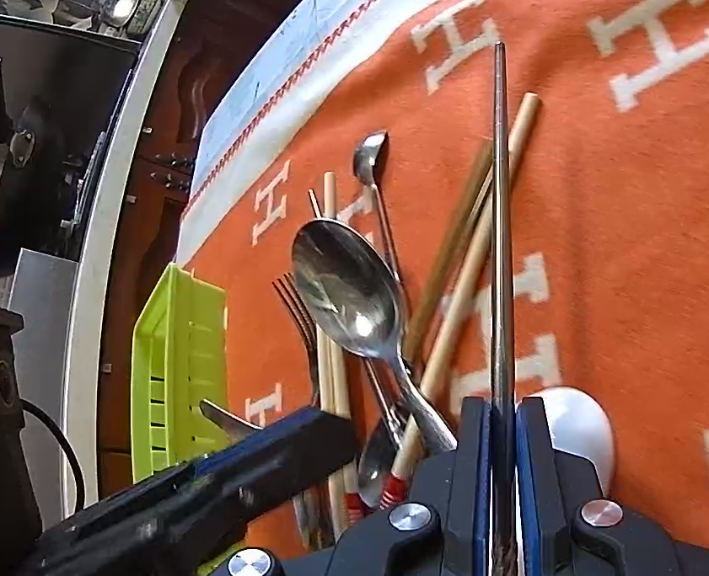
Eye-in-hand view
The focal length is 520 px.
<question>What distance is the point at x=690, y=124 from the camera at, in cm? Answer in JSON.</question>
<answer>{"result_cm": 12.5}</answer>
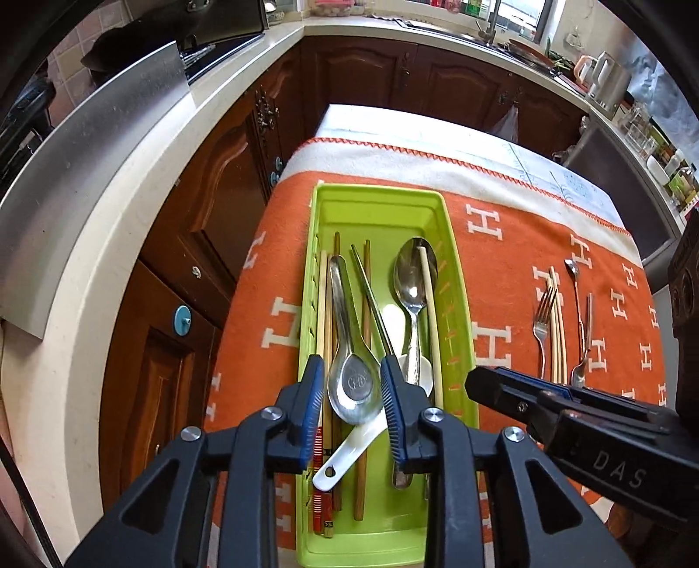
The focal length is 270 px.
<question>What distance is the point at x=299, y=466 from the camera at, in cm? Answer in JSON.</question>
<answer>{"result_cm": 6.6}</answer>
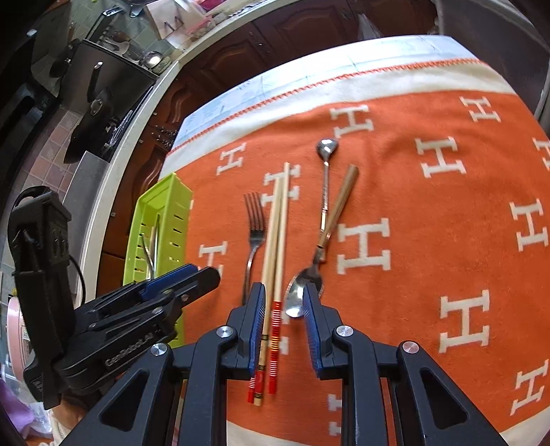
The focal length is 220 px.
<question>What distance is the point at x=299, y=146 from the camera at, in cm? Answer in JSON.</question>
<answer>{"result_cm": 24.8}</answer>
